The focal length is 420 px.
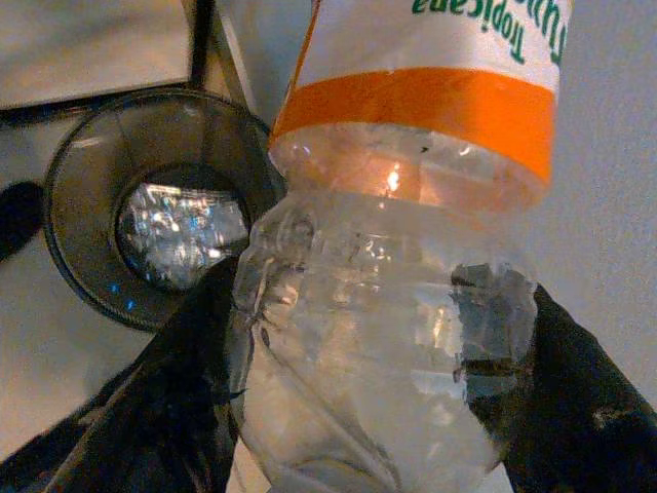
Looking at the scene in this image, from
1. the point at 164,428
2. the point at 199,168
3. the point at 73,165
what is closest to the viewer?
the point at 164,428

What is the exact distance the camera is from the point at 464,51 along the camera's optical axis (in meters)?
0.061

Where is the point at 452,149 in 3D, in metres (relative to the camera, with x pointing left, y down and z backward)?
(-0.018, -0.014, -0.062)

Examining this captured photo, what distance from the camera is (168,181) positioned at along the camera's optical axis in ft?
1.847

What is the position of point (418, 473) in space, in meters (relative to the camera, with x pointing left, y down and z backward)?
(-0.015, 0.039, -0.069)

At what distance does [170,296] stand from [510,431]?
0.520 m

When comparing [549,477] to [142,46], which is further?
[142,46]

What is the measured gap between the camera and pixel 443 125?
0.198ft

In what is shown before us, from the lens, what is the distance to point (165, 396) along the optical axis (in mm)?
61

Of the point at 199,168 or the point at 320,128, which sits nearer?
the point at 320,128

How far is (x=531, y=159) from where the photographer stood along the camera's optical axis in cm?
6.6

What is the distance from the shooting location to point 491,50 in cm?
6.1

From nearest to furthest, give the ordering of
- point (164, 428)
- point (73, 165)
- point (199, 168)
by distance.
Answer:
point (164, 428)
point (73, 165)
point (199, 168)

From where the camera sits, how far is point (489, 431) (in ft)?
0.233

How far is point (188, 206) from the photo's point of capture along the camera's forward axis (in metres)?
0.567

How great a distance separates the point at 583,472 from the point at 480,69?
0.201 ft

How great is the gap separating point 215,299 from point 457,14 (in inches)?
2.41

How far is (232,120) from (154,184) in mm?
148

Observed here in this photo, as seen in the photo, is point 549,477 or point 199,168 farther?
point 199,168

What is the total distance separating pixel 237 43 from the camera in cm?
54.0

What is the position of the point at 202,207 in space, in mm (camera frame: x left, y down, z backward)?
(173, -48, -570)

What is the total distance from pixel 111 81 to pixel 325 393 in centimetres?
58.0
